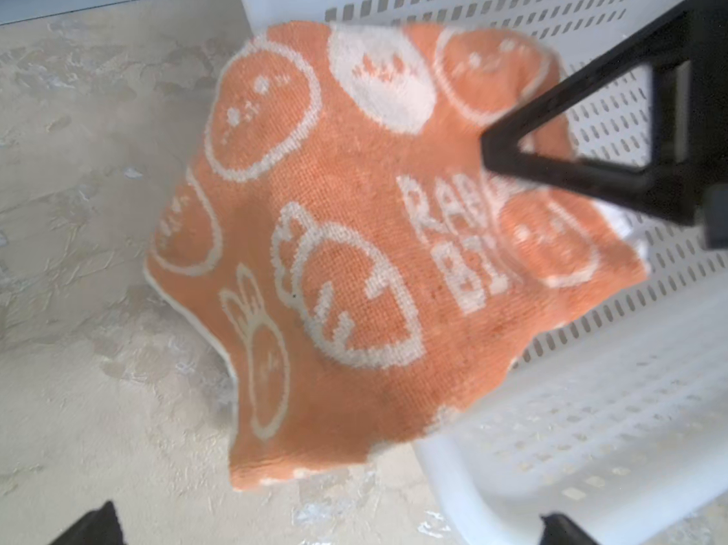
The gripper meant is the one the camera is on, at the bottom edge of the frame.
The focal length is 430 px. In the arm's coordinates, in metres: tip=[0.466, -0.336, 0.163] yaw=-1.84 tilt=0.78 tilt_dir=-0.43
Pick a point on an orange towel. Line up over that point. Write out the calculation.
Orange towel: pixel (371, 270)
Where the gripper would land: (280, 481)
Error right in the picture ≈ 0.019 m
Error up in the picture ≈ 0.067 m
Picture right, in the arm's axes = (cos(yaw), sin(yaw)) = (cos(-1.84), sin(-1.84)) = (-0.266, -0.964)
Picture up, in the arm's axes = (-sin(yaw), cos(yaw)) = (0.964, -0.266)
Move = error right · picture right + error up · picture up = 0.019 · (-0.266, -0.964) + 0.067 · (0.964, -0.266) = (0.060, -0.036) m
Goal = tip + move = (0.466, -0.336) + (0.060, -0.036) = (0.526, -0.372) m
Distance to move = √(0.060² + (-0.036)²) = 0.070 m
Lined up already (within 0.02 m)? 0.070 ≥ 0.02, so no
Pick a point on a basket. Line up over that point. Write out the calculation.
Basket: pixel (690, 416)
Where the gripper would land: (280, 481)
Error right in the picture ≈ 0.165 m
Error up in the picture ≈ 0.027 m
Picture right, in the arm's axes = (cos(yaw), sin(yaw)) = (cos(-1.84), sin(-1.84)) = (-0.266, -0.964)
Picture up, in the arm's axes = (-sin(yaw), cos(yaw)) = (0.964, -0.266)
Move = error right · picture right + error up · picture up = 0.165 · (-0.266, -0.964) + 0.027 · (0.964, -0.266) = (-0.018, -0.166) m
Goal = tip + move = (0.466, -0.336) + (-0.018, -0.166) = (0.448, -0.502) m
Distance to move = √((-0.018)² + (-0.166)²) = 0.167 m
Lined up already (within 0.02 m)? 0.167 ≥ 0.02, so no
